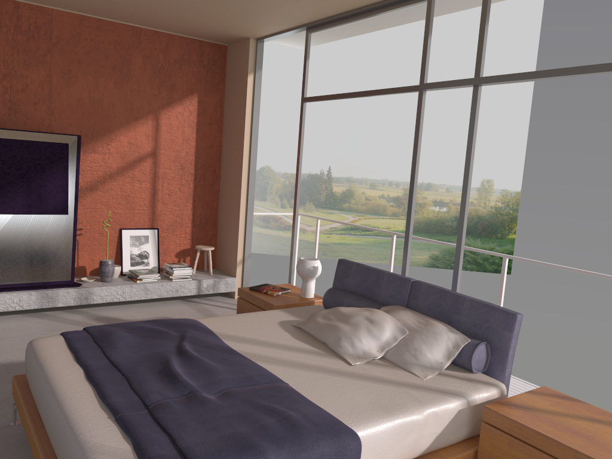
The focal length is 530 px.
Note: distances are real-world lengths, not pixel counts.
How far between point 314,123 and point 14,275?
18734 millimetres

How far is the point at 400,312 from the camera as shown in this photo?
353cm

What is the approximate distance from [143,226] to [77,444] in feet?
14.8

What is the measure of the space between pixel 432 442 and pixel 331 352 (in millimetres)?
852

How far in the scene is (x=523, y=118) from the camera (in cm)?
2232

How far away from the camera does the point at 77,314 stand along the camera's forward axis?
5544mm

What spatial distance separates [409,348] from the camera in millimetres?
3187

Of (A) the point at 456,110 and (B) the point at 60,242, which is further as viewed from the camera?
(A) the point at 456,110

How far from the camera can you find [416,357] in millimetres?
3124

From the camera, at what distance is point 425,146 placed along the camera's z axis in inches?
896

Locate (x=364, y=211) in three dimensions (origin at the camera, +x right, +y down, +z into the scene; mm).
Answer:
(2557, -774, 23253)

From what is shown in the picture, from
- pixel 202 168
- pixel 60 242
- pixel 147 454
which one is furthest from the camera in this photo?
pixel 202 168

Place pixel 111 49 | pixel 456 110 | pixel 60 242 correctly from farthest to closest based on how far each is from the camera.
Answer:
pixel 456 110, pixel 111 49, pixel 60 242

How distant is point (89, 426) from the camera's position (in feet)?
7.24

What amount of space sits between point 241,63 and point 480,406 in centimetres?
494

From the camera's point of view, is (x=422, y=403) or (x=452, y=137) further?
(x=452, y=137)

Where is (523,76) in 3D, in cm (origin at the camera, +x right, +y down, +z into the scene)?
(144, -101, 350)

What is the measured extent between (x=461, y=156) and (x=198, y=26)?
60.8ft

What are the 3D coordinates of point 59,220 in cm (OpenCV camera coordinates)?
(-253, -9, 543)

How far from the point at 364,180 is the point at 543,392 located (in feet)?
67.1

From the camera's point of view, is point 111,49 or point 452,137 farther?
point 452,137

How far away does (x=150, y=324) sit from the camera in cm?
351

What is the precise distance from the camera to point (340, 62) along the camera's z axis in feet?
74.2
